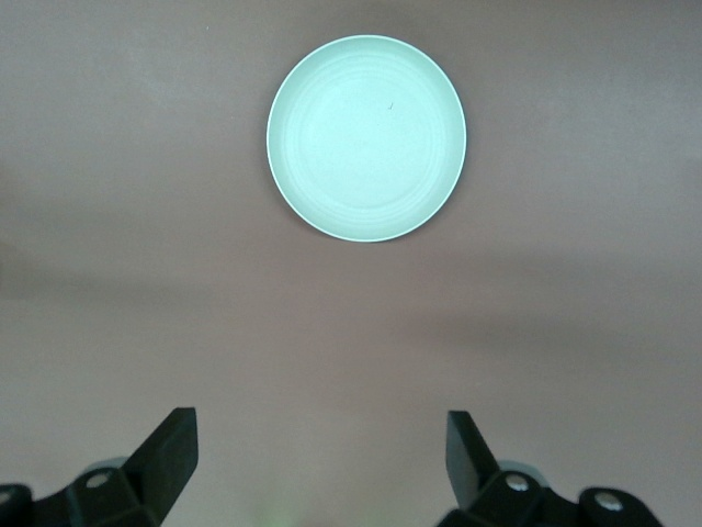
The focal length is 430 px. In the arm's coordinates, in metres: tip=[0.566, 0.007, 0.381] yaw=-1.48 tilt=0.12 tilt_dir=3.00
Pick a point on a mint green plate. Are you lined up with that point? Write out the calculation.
Mint green plate: pixel (366, 139)
Where the gripper would land: (350, 242)
Error right in the picture ≈ 0.021 m
Error up in the picture ≈ 0.124 m
Picture right, in the arm's axes = (cos(yaw), sin(yaw)) = (cos(-1.48), sin(-1.48)) = (0.091, -0.996)
Picture up, in the arm's axes = (-sin(yaw), cos(yaw)) = (0.996, 0.091)
Move = error right × picture right + error up × picture up = 0.021 × (0.091, -0.996) + 0.124 × (0.996, 0.091) = (0.125, -0.010) m
New position = tip + move = (0.566, 0.007) + (0.125, -0.010) = (0.691, -0.003) m
Distance to move = √(0.125² + (-0.010)²) = 0.125 m
Lined up (within 0.02 m)? 0.125 ≥ 0.02, so no
